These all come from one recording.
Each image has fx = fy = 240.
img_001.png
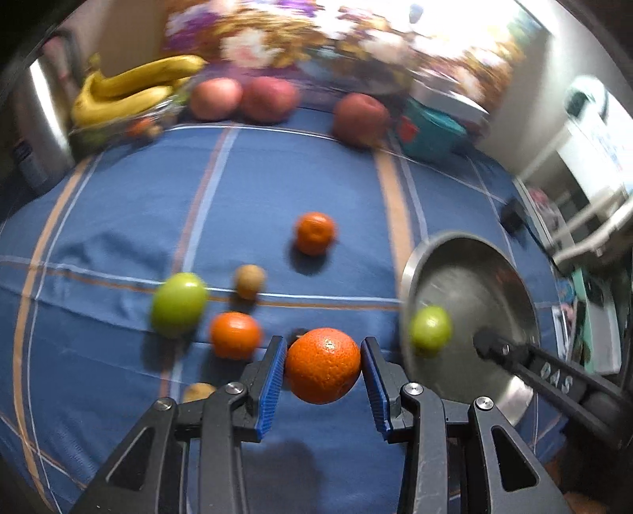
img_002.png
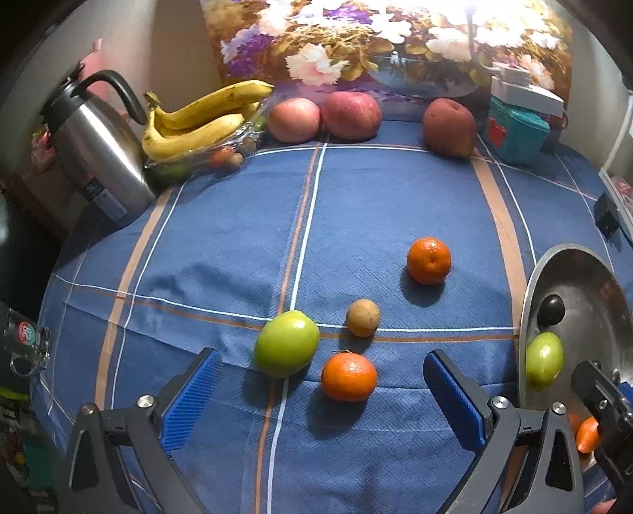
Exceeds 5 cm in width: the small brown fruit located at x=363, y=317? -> No
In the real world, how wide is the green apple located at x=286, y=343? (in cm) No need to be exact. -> 4 cm
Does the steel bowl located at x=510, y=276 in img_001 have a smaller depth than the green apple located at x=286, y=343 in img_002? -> No
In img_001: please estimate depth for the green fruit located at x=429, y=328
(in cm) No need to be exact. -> 18 cm
